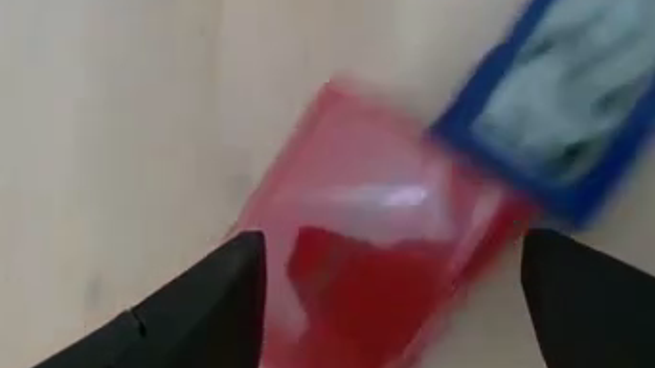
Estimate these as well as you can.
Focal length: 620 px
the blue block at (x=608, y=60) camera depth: 11.4 centimeters
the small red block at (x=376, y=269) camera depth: 11.5 centimeters
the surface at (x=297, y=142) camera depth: 12.2 centimeters
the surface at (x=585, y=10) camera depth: 11.6 centimeters
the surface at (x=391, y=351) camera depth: 11.5 centimeters
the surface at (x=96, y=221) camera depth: 17.5 centimeters
